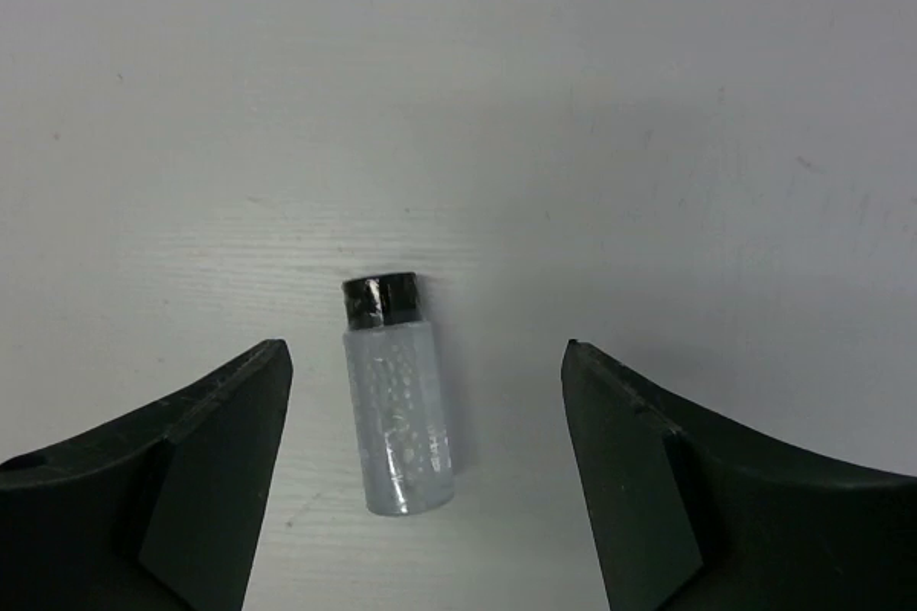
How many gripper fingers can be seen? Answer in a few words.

Two fingers

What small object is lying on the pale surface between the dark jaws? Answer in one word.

Bottle

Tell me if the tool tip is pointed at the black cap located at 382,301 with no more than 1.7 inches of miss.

nope

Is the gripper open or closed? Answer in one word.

Open

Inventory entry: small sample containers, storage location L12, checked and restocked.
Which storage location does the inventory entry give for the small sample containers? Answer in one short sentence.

The storage location is L12.

